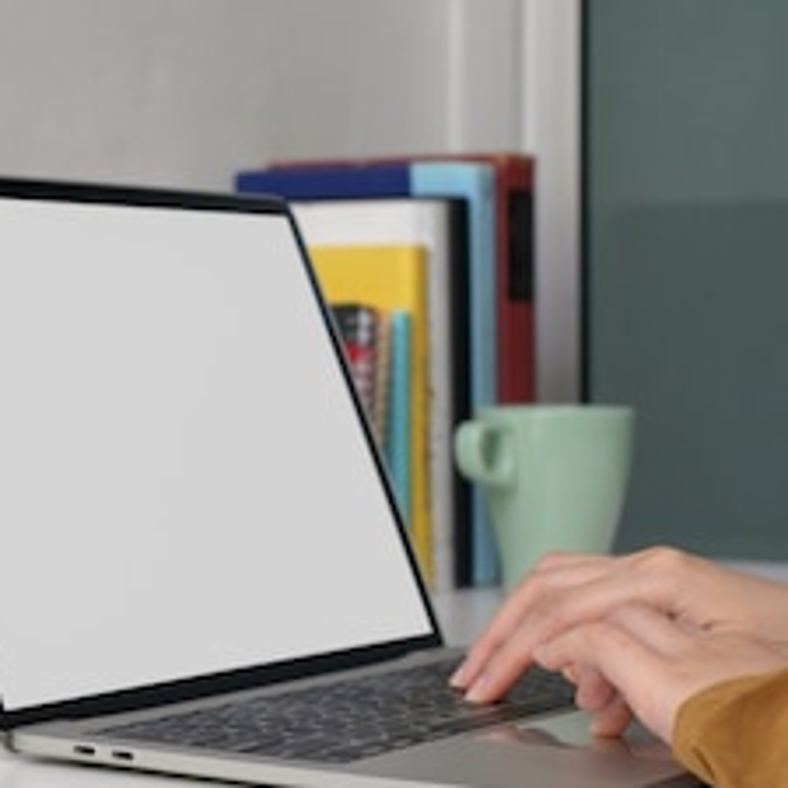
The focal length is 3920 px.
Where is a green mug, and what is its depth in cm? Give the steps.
Location: (548, 478)
Edges: (488, 506), (632, 436)
Size in pixels = √((632 - 488)² + (506 - 436)²) = 160 px
Actual size ≈ 7.8 cm
Depth = focal length × actual size / size in pixels = 3920 × 7.8 / 160 = 191.1 cm
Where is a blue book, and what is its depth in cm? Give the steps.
Location: (467, 295)
Edges: (390, 166), (495, 583)
Size in pixels = √((495 - 390)² + (583 - 166)²) = 430 px
Actual size ≈ 22.0 cm
Depth = focal length × actual size / size in pixels = 3920 × 22.0 / 430 = 200.6 cm
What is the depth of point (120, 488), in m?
1.481
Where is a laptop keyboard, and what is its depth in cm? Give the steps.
Location: (348, 716)
Edges: (103, 733), (572, 695)
Size in pixels = √((572 - 103)² + (733 - 695)²) = 471 px
Actual size ≈ 16.6 cm
Depth = focal length × actual size / size in pixels = 3920 × 16.6 / 471 = 138.2 cm
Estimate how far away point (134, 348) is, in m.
1.524
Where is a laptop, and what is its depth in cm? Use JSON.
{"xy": [180, 499], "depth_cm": 150.7}
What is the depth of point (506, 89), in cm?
227.1
